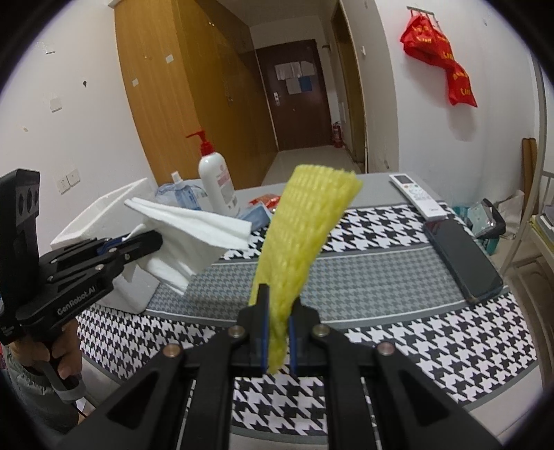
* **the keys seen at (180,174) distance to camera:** keys not visible
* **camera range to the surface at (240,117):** 201.5cm
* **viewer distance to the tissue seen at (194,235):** 15.6cm
